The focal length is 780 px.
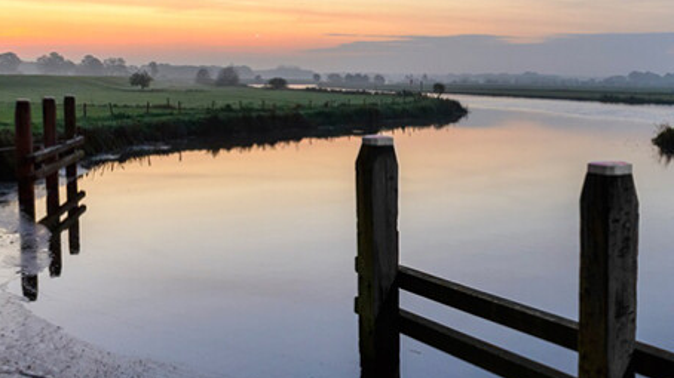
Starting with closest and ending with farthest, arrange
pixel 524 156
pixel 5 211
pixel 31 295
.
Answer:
pixel 31 295 < pixel 5 211 < pixel 524 156

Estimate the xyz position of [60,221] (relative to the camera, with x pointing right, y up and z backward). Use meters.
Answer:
(-6.15, -0.72, -18.18)

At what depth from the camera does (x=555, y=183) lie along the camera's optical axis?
26245 mm

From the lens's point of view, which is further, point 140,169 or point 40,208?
point 140,169

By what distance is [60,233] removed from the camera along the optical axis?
16869 millimetres

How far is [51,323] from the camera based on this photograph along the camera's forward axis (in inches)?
415

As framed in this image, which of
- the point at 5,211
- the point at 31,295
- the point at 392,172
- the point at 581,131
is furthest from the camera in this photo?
the point at 581,131

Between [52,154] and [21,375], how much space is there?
1507 centimetres

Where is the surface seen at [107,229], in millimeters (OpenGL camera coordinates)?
(-4970, -866, -17640)

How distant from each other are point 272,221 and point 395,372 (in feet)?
38.6

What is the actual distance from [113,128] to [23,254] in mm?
23461

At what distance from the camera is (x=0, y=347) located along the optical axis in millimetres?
9351

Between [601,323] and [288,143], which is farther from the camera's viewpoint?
[288,143]

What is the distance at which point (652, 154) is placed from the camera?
3464 centimetres

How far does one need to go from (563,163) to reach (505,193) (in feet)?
32.2

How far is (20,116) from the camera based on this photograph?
18.9 meters

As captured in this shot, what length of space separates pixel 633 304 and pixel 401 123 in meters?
57.4

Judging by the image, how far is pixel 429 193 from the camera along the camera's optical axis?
2378 cm

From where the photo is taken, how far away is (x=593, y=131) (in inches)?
2093

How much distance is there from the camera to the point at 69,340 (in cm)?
985

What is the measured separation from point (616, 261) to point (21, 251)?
1240 centimetres

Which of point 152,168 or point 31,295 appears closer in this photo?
point 31,295

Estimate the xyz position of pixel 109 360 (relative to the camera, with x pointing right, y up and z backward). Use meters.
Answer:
(-2.55, -1.94, -9.16)
